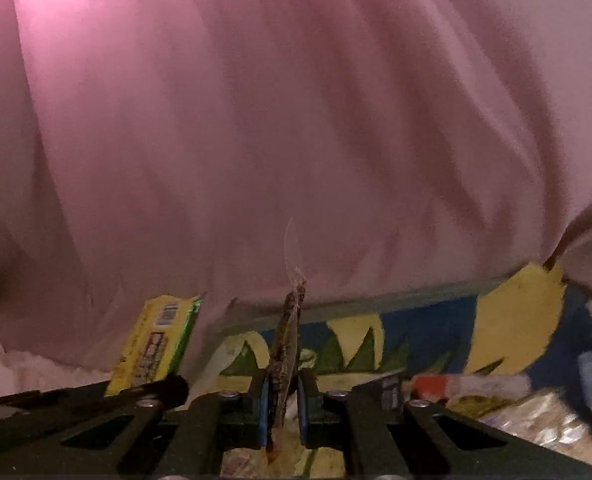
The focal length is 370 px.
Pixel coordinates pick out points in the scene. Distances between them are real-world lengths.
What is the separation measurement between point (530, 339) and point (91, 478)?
1.021ft

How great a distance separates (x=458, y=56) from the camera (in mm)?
254

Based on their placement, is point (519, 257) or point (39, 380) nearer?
point (519, 257)

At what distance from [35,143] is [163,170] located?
344mm

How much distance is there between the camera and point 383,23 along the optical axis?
277 mm

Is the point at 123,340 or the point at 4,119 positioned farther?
the point at 4,119

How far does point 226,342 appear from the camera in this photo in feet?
1.269

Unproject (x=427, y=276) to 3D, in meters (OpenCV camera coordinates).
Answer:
(0.129, 0.033, 0.345)

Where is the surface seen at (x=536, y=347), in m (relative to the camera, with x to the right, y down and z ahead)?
(0.196, 0.080, 0.245)

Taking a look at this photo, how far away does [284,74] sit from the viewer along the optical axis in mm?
401

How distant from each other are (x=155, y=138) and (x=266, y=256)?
221 mm

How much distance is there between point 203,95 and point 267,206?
0.169m

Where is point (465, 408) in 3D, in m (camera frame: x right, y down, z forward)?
(0.119, 0.113, 0.219)

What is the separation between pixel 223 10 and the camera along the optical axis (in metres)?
0.405

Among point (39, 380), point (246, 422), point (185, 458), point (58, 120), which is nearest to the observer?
point (185, 458)

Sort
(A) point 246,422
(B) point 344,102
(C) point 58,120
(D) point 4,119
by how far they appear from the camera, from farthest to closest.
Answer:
(D) point 4,119 > (C) point 58,120 > (B) point 344,102 > (A) point 246,422

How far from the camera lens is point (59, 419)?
0.359 ft

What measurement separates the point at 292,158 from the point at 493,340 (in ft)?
0.953

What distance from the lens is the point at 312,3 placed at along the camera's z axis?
318mm

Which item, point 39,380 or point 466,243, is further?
point 39,380

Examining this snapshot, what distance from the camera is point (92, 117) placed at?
45.0 centimetres

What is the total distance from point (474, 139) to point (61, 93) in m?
0.525

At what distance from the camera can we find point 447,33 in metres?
0.249
